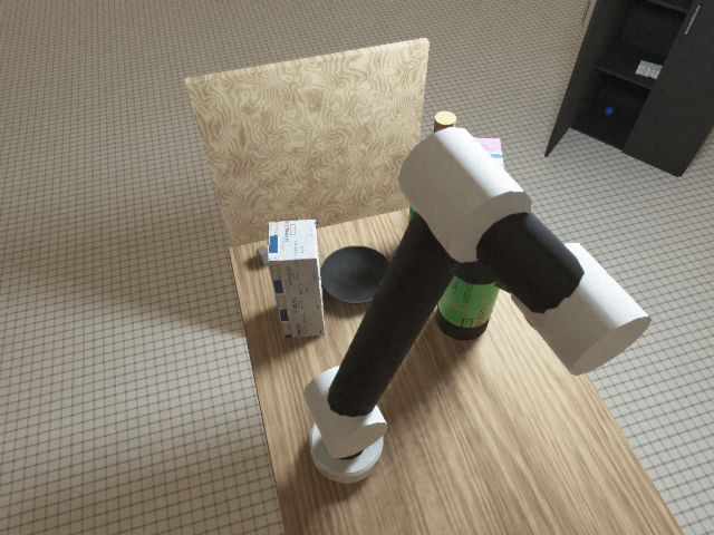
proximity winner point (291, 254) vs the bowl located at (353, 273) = point (291, 254)
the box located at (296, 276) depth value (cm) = 79.1
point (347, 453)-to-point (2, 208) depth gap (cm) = 161.6
